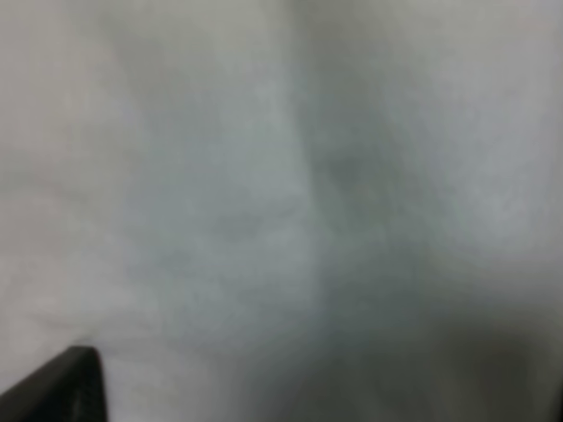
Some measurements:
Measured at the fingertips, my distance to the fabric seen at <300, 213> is 3.6 centimeters.
